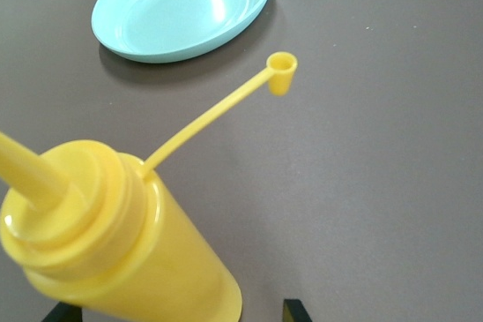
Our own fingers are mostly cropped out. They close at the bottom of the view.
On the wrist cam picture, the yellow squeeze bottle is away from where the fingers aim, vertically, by 5.9 cm up.
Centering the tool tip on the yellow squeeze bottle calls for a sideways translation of 1.7 cm left.
